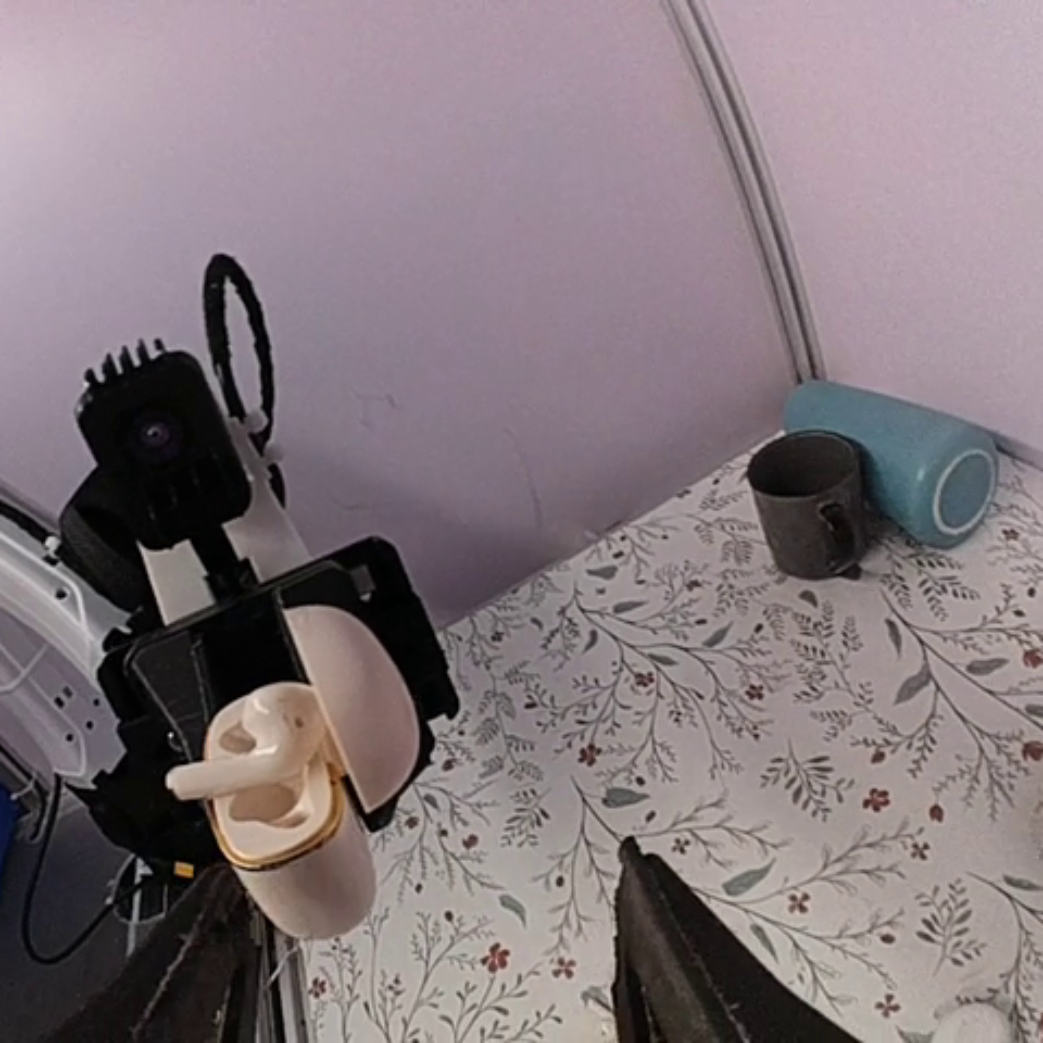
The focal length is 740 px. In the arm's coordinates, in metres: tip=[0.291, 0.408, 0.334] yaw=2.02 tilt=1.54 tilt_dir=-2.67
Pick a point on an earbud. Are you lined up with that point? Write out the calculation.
Earbud: pixel (281, 718)
Going straight down, the gripper lands: below the image
Gap right in the image ≈ -0.020 m
Gap up in the image ≈ 0.031 m
Image right, in the arm's axes = (cos(yaw), sin(yaw)) = (cos(2.02), sin(2.02)) = (-0.434, 0.901)
Image up, in the arm's axes = (-sin(yaw), cos(yaw)) = (-0.901, -0.434)
Move = gap right * image right + gap up * image up = -0.020 * (-0.434, 0.901) + 0.031 * (-0.901, -0.434) = (-0.019, -0.031) m
Goal = tip + move = (0.291, 0.408) + (-0.019, -0.031) = (0.272, 0.377) m
Distance to move = sqrt((-0.019)^2 + (-0.031)^2) = 0.036 m
Lined up (within 0.02 m)? 0.036 >= 0.02, so no
